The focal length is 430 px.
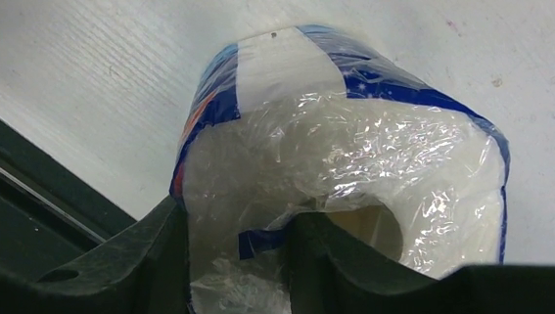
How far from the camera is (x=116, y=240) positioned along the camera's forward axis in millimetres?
94

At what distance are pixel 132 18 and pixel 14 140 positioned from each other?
0.297 feet

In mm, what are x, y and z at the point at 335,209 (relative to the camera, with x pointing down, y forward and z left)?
(14, 115, -15)

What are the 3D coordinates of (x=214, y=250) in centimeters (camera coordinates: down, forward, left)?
(2.6, 11.8, 1.8)

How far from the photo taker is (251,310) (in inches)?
4.95

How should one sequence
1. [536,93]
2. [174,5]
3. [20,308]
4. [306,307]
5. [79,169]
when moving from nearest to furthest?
[20,308] → [306,307] → [174,5] → [79,169] → [536,93]

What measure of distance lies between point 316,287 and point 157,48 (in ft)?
0.525

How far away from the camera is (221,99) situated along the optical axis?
0.367 feet

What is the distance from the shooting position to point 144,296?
0.073m

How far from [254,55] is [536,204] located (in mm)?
215

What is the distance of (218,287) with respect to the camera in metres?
0.122

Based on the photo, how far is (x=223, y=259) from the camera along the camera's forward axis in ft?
0.392

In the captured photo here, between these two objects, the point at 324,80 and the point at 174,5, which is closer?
the point at 324,80

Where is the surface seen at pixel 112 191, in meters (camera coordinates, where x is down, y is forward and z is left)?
(0.019, 0.230, 0.092)

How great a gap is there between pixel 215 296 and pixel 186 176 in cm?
3.8

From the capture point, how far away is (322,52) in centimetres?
13.9

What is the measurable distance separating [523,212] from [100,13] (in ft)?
0.882

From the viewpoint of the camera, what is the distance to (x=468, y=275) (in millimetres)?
36

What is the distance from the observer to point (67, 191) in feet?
0.741

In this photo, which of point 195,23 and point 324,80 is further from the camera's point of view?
point 195,23

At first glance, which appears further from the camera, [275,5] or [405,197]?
[275,5]

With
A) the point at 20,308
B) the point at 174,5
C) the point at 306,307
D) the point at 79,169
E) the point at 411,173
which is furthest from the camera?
the point at 79,169
